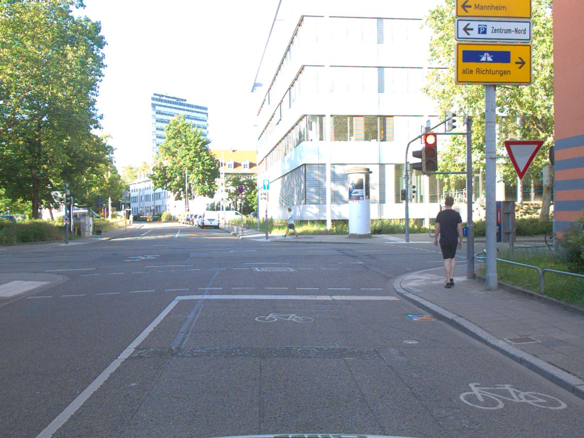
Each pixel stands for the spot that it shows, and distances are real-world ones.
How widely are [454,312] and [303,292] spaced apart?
3399mm

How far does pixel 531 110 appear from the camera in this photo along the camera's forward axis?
37.9 meters

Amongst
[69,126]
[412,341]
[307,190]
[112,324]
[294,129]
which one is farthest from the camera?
[294,129]

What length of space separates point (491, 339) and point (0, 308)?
867cm

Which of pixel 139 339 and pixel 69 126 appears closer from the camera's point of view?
pixel 139 339

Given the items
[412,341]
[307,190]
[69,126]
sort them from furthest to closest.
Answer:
1. [307,190]
2. [69,126]
3. [412,341]

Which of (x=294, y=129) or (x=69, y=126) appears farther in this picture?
(x=294, y=129)

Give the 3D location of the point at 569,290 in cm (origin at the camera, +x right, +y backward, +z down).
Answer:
(450, -959, 110)

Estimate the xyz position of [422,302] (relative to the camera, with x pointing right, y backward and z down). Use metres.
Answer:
(2.37, -10.74, 1.45)

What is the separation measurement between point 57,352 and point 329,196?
1447 inches

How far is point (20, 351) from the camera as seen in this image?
23.4ft

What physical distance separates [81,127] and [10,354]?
30388mm

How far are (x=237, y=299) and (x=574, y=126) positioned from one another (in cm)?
1118

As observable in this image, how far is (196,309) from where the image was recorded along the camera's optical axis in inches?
381

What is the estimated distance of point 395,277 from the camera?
1503 cm

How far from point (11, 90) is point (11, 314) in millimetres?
23181

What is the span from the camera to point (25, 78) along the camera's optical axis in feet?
98.7

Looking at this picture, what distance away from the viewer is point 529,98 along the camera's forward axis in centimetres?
3136

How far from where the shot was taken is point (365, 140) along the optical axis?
175 ft

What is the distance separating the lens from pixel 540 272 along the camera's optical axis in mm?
11753

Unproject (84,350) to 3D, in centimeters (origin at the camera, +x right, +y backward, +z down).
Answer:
(-248, -706, 150)

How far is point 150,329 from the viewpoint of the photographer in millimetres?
8170

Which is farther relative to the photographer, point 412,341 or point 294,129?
point 294,129
